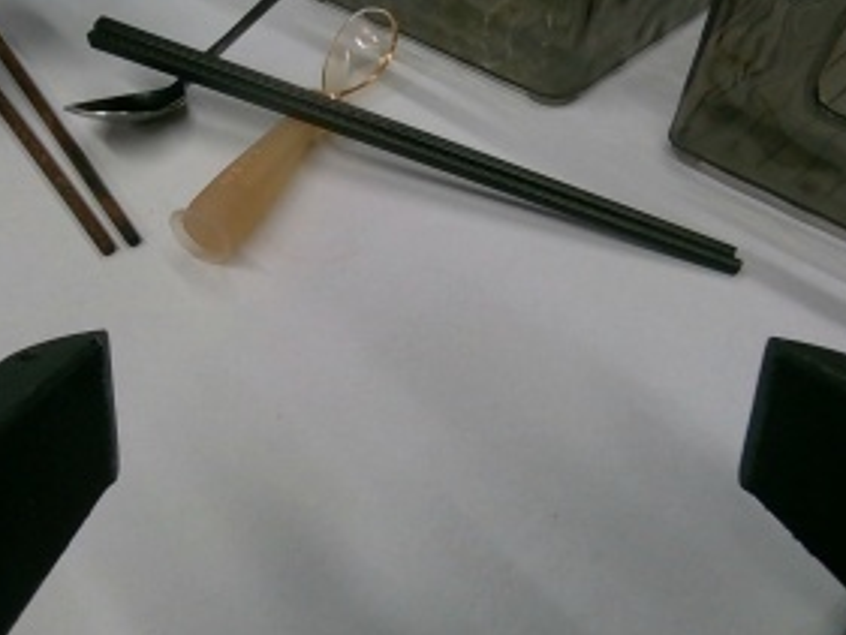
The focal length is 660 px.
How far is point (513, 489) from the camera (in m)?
0.146
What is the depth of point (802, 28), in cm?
16.4
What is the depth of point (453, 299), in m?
0.183
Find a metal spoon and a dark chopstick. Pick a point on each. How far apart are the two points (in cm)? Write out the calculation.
Metal spoon: at (136, 106), depth: about 24.3 cm
Dark chopstick: at (118, 40), depth: about 24.1 cm
Difference across the image: about 2.5 cm
Depth difference = 24.3 - 24.1 = 0.2 cm
Straight-line distance = sqrt(difference across the image^2 + depth difference^2) = sqrt(2.5^2 + 0.2^2) = 2.5 cm
